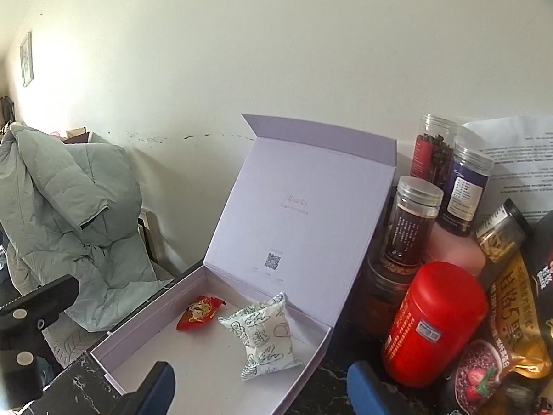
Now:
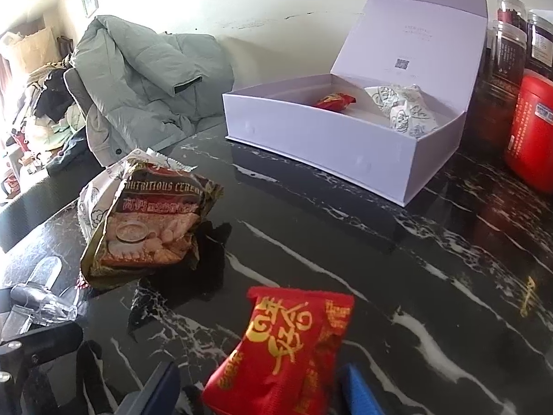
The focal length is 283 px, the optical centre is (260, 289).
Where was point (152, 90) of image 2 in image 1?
[62, 222]
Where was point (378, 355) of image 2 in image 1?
out of view
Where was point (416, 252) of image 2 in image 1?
out of view
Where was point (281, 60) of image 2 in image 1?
[183, 185]
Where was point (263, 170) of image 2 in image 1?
out of view
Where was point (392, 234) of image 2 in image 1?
out of view
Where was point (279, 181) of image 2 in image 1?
out of view
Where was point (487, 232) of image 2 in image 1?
out of view
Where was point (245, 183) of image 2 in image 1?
out of view
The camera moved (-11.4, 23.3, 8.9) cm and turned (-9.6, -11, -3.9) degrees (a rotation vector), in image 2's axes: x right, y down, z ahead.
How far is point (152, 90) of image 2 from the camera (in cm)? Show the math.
Same point in image 1: (62, 222)
Lens distortion: too large to triangulate
Depth ~ 62.2 cm
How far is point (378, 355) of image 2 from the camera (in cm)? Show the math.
Same point in image 1: out of view, so can't triangulate
Depth ~ 12.9 cm
